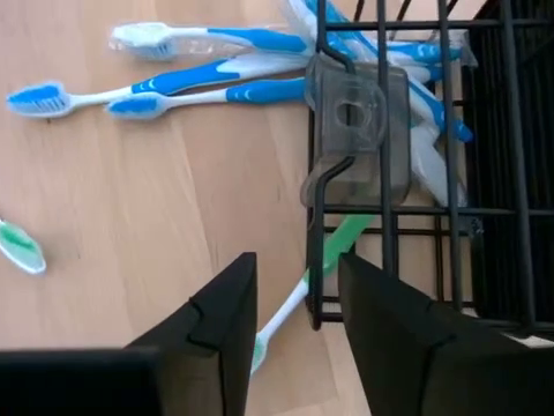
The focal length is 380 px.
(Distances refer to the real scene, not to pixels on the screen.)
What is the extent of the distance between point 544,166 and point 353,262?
101 millimetres

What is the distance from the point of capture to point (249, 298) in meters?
0.08

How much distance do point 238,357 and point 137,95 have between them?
0.572ft

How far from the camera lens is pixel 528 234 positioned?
133 mm

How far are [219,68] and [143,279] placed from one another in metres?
0.12

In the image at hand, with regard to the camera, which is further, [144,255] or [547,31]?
[144,255]

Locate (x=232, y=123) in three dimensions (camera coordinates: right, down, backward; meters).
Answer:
(-0.025, -0.047, -0.208)

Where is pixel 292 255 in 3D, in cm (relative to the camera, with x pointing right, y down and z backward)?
(0.8, 2.5, -19.7)

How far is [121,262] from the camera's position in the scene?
0.20 meters

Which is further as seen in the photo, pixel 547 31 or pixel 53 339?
pixel 53 339

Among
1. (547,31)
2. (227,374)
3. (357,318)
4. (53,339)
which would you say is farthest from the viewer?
(53,339)

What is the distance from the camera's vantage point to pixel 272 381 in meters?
0.19

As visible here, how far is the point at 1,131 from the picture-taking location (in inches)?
8.13

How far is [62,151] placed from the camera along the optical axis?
0.672 ft

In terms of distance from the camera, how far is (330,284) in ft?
0.63

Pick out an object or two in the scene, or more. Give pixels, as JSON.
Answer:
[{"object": "low black wire-mesh holder", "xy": [420, 173]}]

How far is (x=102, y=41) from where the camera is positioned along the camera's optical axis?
21.5 cm

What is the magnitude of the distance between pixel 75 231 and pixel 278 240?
11.0 cm
